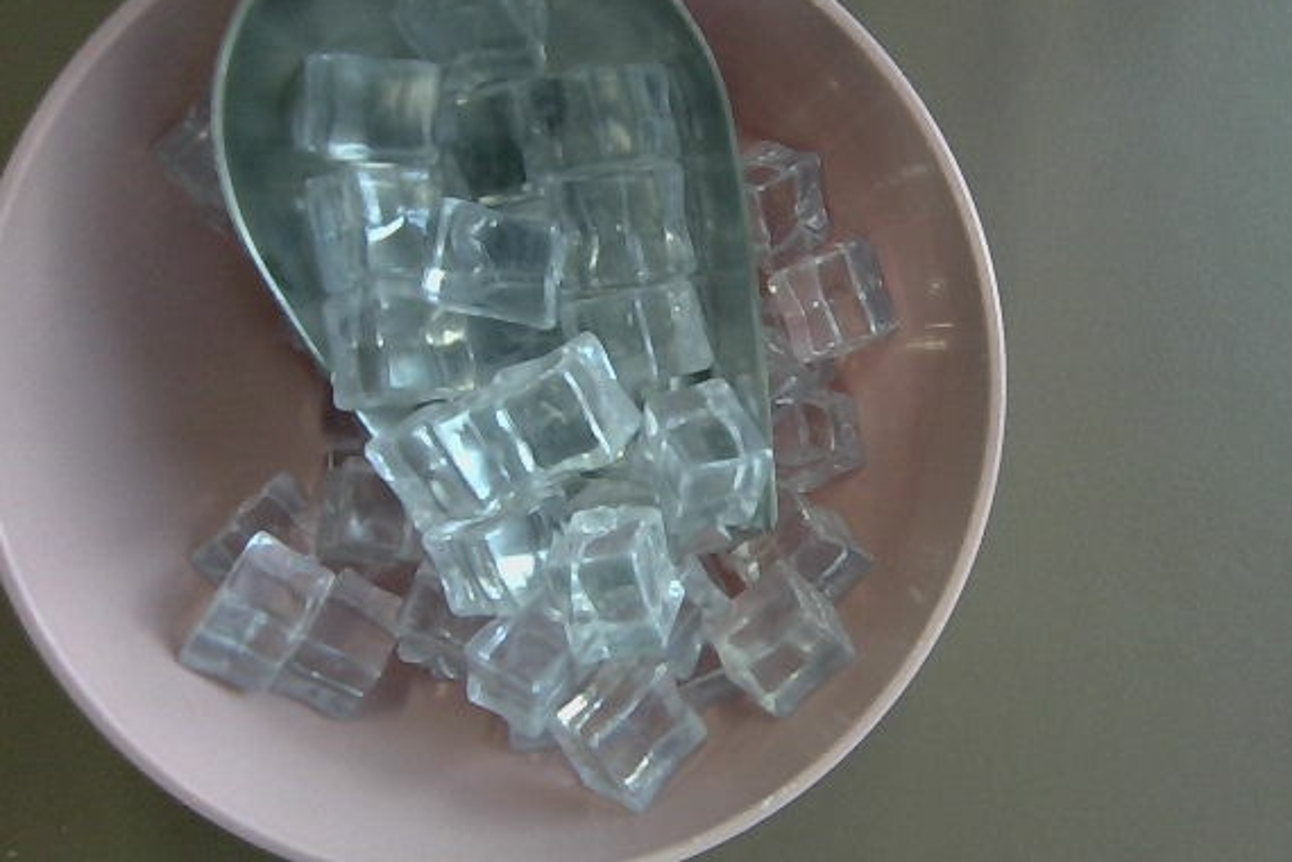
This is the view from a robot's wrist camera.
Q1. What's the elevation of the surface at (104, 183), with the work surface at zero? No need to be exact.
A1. Its height is 81 mm.

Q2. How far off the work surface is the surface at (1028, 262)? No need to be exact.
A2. It's 0 mm up.

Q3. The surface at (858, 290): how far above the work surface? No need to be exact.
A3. Its height is 55 mm.

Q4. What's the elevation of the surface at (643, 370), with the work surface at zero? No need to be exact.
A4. It's 88 mm up.

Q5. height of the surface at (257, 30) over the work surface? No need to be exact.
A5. Its height is 107 mm.

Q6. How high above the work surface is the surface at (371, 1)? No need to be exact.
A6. Its height is 97 mm.

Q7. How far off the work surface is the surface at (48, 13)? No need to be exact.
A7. Its height is 0 mm.

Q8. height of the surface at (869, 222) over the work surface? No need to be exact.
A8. It's 58 mm up.

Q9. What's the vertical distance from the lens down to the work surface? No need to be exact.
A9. It's 305 mm up.

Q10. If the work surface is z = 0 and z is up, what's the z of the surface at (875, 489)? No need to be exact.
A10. Its height is 51 mm.

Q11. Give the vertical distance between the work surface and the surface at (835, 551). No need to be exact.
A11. It's 62 mm up.

